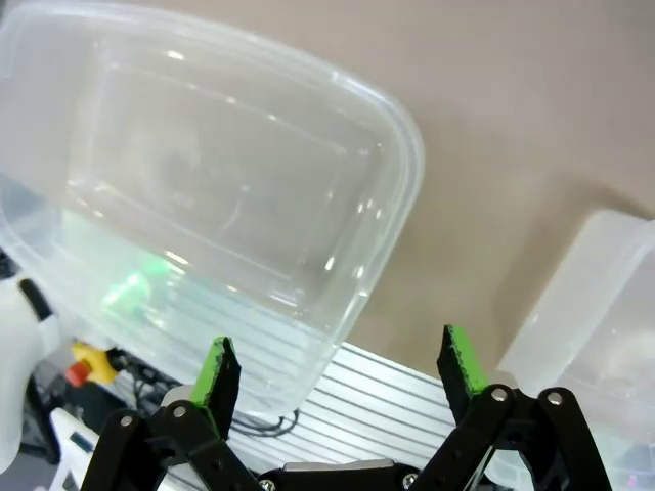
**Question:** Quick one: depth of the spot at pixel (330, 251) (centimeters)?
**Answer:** ~27.8 cm

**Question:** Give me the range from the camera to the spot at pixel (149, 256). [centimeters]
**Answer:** ~32.8 cm

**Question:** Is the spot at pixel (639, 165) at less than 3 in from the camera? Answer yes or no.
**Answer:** No

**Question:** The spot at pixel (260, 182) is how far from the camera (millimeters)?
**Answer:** ~274 mm

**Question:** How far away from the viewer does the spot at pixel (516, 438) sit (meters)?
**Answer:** ~0.091 m

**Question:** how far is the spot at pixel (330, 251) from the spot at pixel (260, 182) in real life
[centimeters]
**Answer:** ~7.4 cm

